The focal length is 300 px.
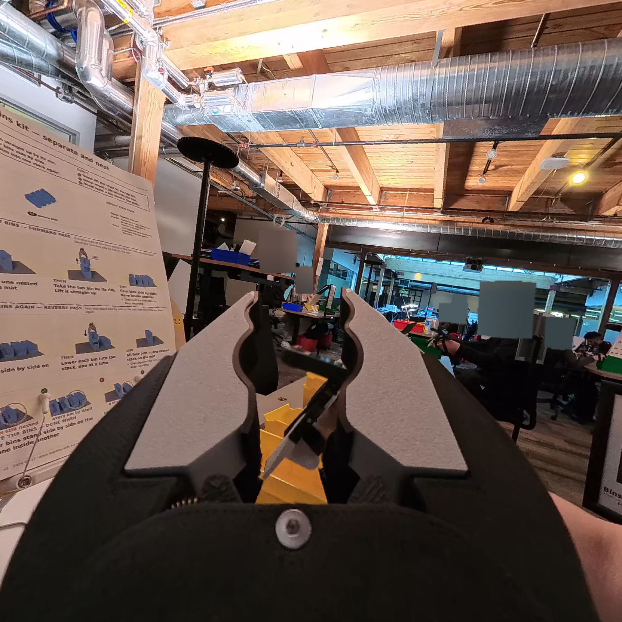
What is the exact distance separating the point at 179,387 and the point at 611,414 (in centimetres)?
97.1

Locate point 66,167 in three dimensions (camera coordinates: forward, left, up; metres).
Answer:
(0.426, 0.352, 0.204)

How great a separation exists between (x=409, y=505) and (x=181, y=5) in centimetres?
372.6

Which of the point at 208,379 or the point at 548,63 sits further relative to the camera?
the point at 548,63

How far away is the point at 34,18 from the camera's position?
2.579m

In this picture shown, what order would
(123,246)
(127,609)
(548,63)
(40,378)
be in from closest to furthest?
(127,609), (40,378), (123,246), (548,63)

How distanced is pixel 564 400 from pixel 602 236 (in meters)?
2.839

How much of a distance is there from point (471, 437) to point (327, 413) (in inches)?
15.07

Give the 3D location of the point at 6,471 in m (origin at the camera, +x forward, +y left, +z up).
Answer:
(0.301, 0.320, -0.169)

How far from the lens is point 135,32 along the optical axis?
2.349 m

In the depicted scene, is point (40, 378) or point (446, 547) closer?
point (446, 547)

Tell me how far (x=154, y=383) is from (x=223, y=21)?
3263mm

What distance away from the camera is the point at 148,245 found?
0.530m

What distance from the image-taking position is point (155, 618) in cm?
3.9

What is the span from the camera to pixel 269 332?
1.548 meters

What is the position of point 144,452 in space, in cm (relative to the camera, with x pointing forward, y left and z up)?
(6.4, 3.7, -3.1)

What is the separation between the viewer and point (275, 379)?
1525 millimetres

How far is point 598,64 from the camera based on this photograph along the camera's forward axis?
187.4cm

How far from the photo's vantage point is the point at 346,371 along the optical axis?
0.433 meters

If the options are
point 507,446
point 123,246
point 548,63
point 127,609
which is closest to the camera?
point 127,609

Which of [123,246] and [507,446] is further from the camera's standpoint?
[123,246]

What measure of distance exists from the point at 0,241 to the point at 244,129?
3.302m

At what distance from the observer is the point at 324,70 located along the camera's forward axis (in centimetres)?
315.6
